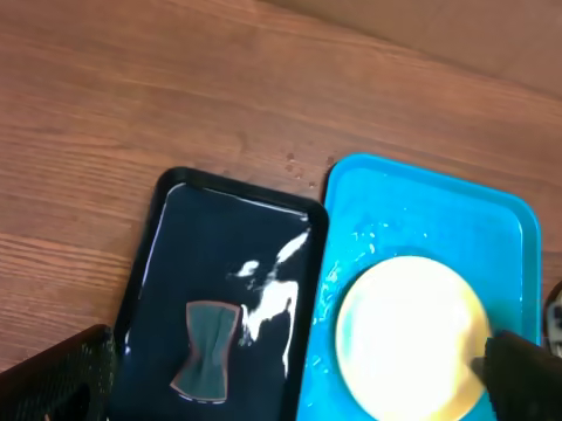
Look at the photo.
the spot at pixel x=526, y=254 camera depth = 493 millimetres
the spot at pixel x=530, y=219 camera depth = 496 millimetres
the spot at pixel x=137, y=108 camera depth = 452 millimetres
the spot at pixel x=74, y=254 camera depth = 400 millimetres
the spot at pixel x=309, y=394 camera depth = 403 millimetres
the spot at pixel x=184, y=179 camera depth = 428 millimetres
